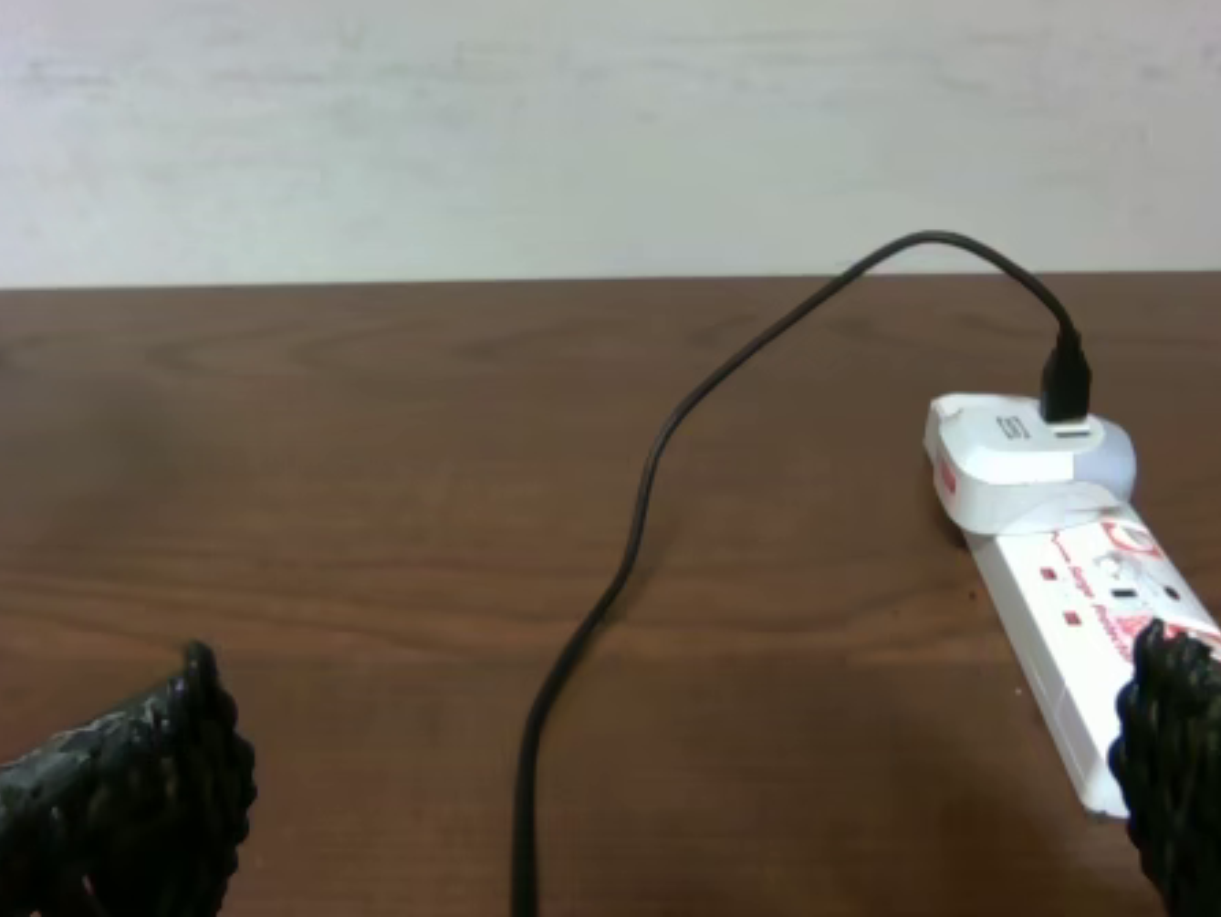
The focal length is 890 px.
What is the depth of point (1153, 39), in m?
0.529
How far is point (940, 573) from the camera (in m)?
0.348
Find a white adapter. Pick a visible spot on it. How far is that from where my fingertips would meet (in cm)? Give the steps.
Where the fingertips would meet: at (660, 746), depth ≈ 9.5 cm
White adapter: at (1033, 477), depth ≈ 32.1 cm
Ahead = object depth - fingertip depth = 32.1 - 9.5 = 22.6 cm
Right of the fingertips ≈ 13.5 cm
Down from the fingertips ≈ -1.4 cm
Total distance = sqrt(ahead^2 + right^2 + down^2) = sqrt(22.6^2 + 13.5^2 + (-1.4)^2) = 26.4 cm
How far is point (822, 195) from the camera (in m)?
0.586
